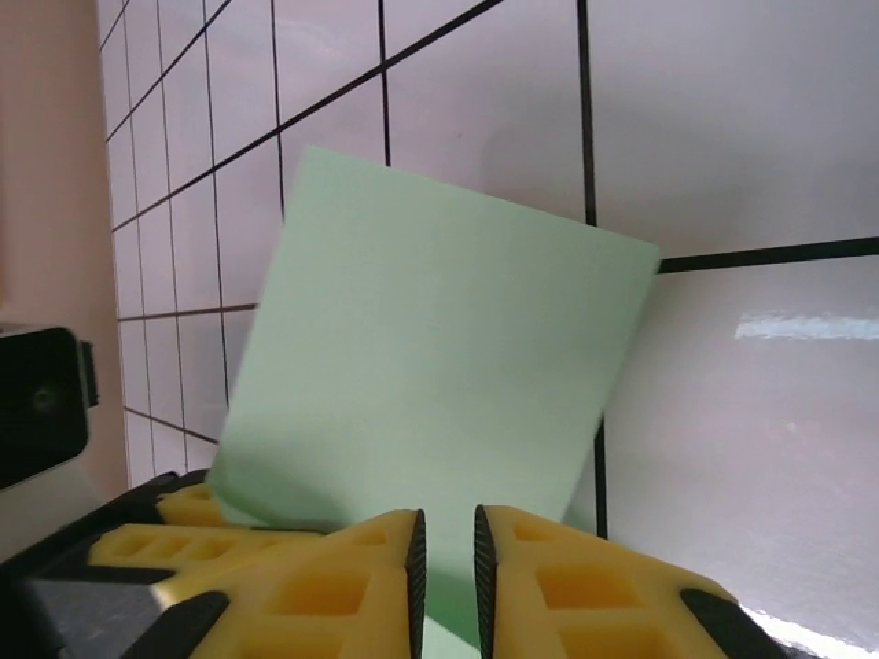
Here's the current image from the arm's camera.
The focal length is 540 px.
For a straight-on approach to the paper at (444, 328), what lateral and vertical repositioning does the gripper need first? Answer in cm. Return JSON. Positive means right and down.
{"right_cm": -0.1, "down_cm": -1.4}
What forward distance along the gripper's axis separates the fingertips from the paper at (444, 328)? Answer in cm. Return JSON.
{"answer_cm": 5.3}
